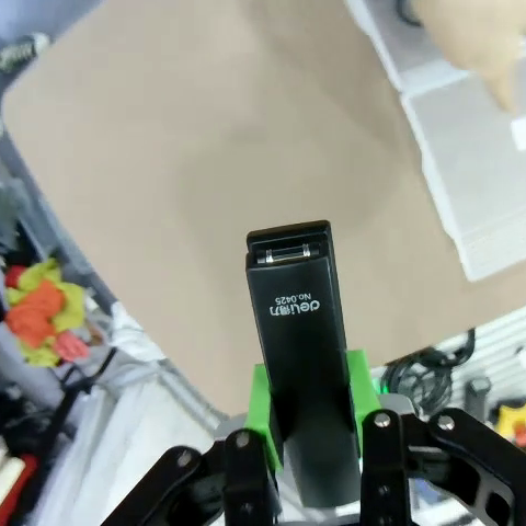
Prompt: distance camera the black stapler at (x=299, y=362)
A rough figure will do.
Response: Around 13 cm.

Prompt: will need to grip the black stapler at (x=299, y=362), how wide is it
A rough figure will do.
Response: It measures about 3 cm.

